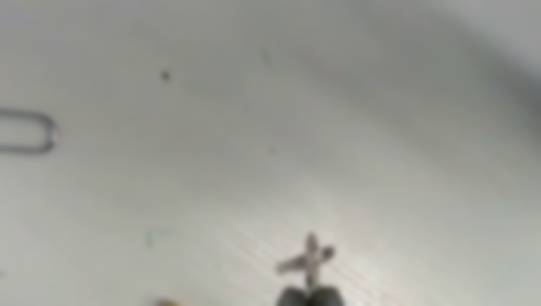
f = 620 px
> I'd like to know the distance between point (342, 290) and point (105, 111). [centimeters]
18.2 cm
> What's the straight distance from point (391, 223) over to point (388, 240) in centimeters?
Just about 1.2 cm.
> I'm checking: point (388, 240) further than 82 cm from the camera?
no
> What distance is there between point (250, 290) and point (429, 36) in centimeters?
Around 22.0 cm, point to point.
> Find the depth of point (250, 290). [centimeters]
Its depth is about 37.6 cm.
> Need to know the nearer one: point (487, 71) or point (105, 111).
That's point (105, 111).
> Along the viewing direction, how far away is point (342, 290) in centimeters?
Close to 38.9 cm.
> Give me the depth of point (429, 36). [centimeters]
It's about 44.5 cm away.
